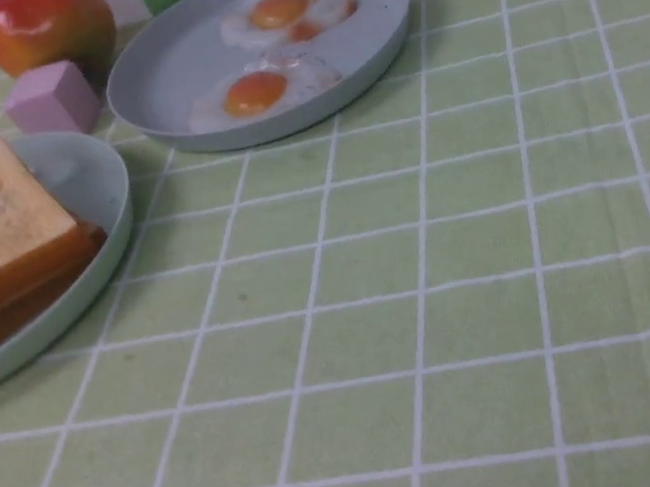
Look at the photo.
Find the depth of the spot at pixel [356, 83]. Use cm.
~42.5 centimeters
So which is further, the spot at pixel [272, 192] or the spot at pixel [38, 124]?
the spot at pixel [38, 124]
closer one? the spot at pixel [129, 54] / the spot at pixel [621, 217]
the spot at pixel [621, 217]
